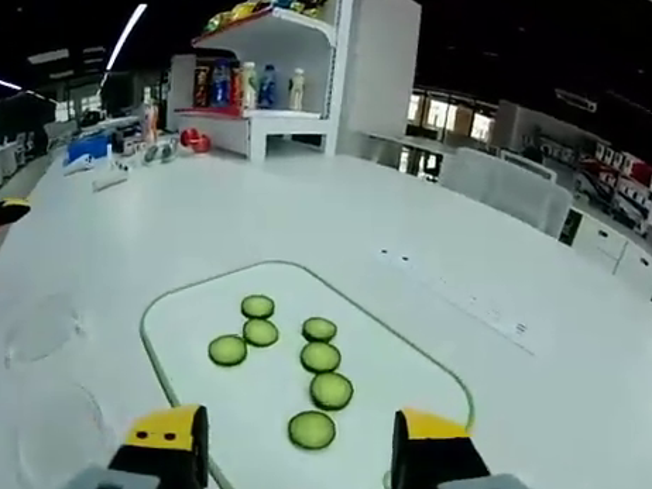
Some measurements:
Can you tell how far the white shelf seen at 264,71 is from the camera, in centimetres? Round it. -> 113 centimetres
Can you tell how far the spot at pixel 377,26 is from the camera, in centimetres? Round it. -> 231 centimetres
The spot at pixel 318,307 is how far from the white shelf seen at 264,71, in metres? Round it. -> 1.21 metres
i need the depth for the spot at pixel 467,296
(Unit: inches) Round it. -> 14 inches
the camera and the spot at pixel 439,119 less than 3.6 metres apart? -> no
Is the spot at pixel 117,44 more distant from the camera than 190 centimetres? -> yes
